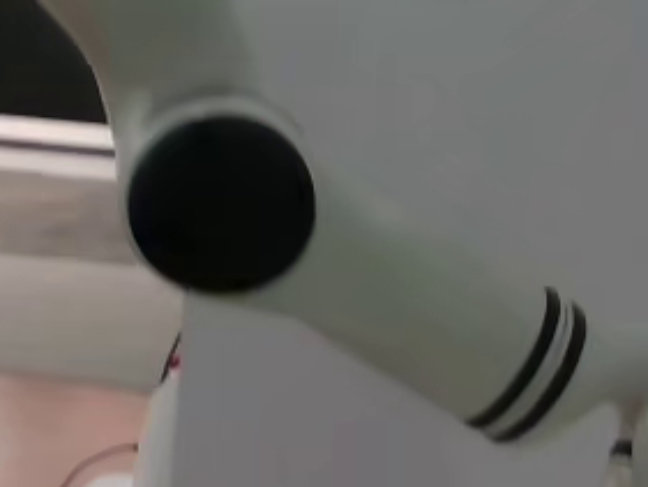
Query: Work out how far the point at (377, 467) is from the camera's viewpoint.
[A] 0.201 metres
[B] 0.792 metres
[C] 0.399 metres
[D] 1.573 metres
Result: B
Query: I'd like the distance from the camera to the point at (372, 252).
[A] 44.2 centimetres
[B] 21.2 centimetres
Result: A
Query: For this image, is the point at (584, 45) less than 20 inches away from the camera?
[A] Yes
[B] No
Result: B
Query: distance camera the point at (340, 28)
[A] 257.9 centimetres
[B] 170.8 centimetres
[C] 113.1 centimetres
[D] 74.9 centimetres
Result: D
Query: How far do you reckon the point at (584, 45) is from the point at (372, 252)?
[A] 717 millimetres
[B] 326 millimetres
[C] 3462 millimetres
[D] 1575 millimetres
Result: B
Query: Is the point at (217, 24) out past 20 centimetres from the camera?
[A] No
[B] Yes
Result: B
